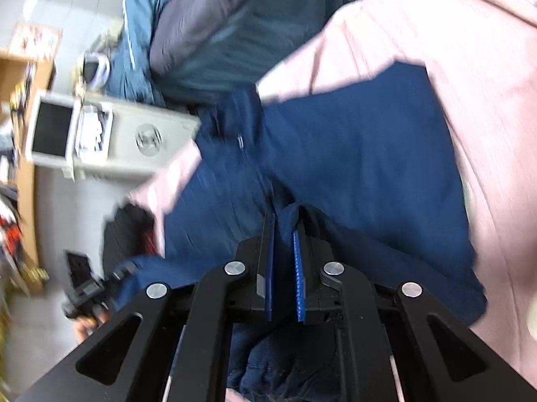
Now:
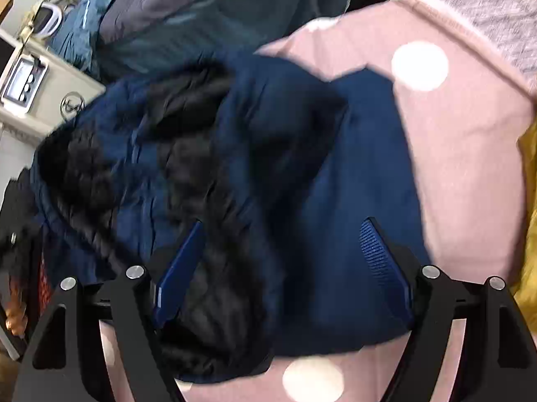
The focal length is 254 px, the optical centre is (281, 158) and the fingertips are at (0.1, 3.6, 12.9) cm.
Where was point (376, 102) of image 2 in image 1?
[411, 93]
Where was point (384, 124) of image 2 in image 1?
[421, 114]
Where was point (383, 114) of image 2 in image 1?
[419, 104]
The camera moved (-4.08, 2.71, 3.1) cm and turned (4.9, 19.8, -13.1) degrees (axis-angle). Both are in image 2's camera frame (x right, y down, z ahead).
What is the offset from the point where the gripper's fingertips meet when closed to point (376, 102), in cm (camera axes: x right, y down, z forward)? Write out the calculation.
In image 1: (411, 93)
Lens distortion: too large to triangulate
Depth by eye ~ 23.4 cm
Right of the camera ~ 9.4 cm
Down from the camera ~ -5.5 cm
Offset = (right, down, depth) - fingertips = (9.4, -5.5, 23.4) - (0.1, 3.6, 12.9) = (9.3, -9.1, 10.5) cm
Would the fingertips close on that exact spot? no
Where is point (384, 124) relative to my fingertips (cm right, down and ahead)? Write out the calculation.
In image 1: (421, 114)
Lens distortion: too large to triangulate
Depth by eye ~ 22.7 cm
Right of the camera ~ 9.8 cm
Down from the camera ~ -3.2 cm
Offset = (right, down, depth) - fingertips = (9.8, -3.2, 22.7) - (0.1, 3.6, 12.9) = (9.7, -6.8, 9.8) cm
Would the fingertips close on that exact spot? no
